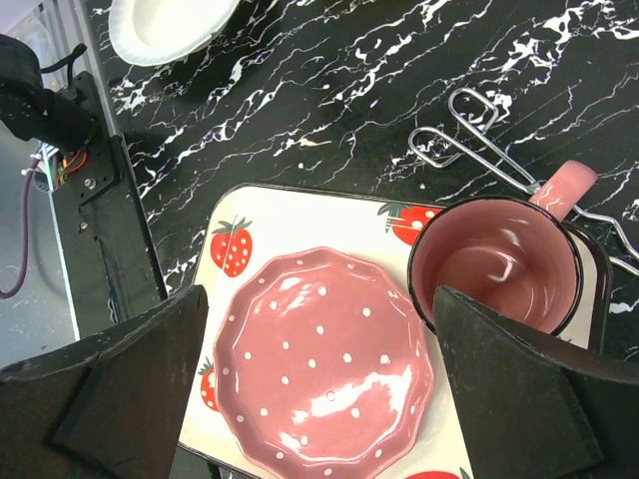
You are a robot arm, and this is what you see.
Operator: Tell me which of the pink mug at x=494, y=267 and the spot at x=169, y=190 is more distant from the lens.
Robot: The spot at x=169, y=190
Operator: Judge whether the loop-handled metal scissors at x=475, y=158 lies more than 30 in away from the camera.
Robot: No
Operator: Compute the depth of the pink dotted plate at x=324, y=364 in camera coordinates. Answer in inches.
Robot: 13 in
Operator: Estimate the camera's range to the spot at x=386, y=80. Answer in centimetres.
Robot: 39 cm
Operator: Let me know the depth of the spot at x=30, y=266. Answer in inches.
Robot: 20 in
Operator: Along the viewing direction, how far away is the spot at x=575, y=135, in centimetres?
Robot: 32 cm
